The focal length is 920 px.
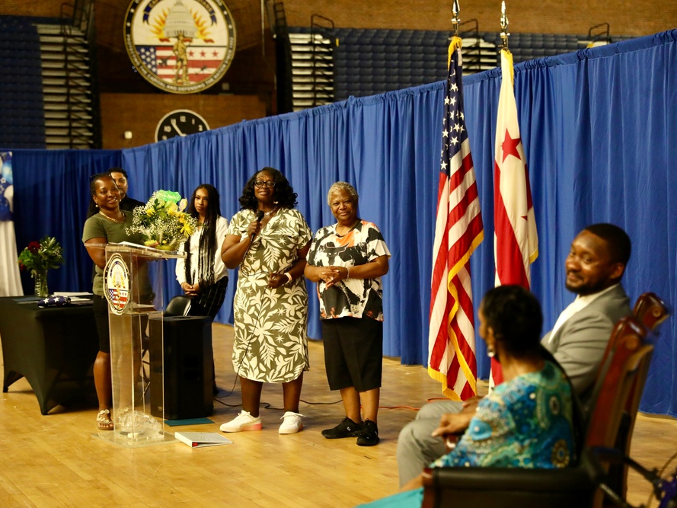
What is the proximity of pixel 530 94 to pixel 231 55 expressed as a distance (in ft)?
31.6

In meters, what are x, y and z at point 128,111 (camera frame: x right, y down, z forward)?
(-3.45, -2.34, 15.19)

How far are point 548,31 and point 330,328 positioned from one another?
12.7 meters

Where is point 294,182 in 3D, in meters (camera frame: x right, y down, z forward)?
(-0.48, -0.77, 9.98)

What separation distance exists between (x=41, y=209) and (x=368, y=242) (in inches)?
413

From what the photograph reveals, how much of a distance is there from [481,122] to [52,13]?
10055mm

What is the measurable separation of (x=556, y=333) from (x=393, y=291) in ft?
16.6

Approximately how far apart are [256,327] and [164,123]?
1056cm

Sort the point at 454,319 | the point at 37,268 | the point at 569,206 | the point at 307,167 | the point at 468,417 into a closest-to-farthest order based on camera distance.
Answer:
the point at 468,417, the point at 454,319, the point at 569,206, the point at 37,268, the point at 307,167

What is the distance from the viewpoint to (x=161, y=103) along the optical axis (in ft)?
50.1

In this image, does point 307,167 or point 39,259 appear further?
point 307,167

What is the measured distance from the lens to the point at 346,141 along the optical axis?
8922 millimetres

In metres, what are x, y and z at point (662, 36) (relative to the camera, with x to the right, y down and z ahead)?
(1.88, -1.26, 5.33)

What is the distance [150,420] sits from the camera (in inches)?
208

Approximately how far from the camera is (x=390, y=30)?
50.5 feet

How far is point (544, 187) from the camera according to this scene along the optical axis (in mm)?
6320

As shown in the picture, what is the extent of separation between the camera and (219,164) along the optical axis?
11.8m

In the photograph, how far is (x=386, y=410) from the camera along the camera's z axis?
6009 mm

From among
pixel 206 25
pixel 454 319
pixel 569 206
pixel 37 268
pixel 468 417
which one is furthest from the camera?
pixel 206 25

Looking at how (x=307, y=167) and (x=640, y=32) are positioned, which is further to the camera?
(x=640, y=32)

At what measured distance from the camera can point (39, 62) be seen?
1453 centimetres

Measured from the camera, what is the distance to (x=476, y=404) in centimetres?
298

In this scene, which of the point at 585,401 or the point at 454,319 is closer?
the point at 585,401
